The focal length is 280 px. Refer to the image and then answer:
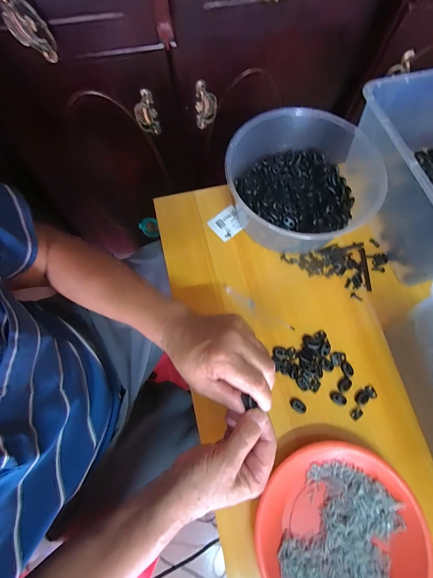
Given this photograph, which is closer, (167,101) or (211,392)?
(211,392)

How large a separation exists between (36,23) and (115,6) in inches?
4.12

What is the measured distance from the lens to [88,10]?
0.361m

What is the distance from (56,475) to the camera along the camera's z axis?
292 millimetres

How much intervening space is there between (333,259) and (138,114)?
1.435 feet

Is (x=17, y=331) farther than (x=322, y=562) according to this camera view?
No

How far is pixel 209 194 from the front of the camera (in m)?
0.488

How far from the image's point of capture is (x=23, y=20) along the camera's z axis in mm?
354

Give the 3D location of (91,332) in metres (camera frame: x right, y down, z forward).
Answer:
(-0.212, 0.075, 0.469)

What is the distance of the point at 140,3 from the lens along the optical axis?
36.4 centimetres

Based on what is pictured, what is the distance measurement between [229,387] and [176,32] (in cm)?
51.6

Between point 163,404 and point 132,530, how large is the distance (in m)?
0.223

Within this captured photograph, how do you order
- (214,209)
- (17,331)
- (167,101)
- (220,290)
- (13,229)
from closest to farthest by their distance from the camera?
(17,331) < (13,229) < (220,290) < (214,209) < (167,101)

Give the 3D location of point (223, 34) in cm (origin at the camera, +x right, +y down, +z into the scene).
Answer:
(1.0, -39.3, 42.6)

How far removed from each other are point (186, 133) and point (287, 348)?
1.748ft

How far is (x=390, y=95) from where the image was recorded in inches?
16.21

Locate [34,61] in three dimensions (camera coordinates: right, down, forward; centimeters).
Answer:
(-28.0, -34.9, 42.3)

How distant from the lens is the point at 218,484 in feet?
0.841

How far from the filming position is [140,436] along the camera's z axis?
44.6 cm

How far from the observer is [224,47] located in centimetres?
45.3

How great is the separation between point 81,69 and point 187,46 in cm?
17.2

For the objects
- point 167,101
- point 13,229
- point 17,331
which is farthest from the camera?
point 167,101

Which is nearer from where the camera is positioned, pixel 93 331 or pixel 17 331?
pixel 17 331
